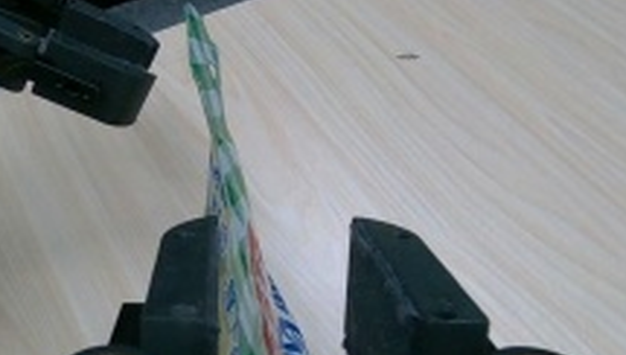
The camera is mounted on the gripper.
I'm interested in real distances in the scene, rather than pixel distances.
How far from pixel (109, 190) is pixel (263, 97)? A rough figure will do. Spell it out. twelve centimetres
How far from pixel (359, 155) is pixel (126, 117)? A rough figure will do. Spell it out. nineteen centimetres
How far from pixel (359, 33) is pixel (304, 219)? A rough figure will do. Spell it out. seventeen centimetres
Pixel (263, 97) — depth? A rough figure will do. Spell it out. forty-two centimetres
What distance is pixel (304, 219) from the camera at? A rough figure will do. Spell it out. thirty-six centimetres
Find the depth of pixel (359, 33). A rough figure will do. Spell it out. forty-seven centimetres
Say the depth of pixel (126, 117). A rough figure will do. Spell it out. twenty-four centimetres
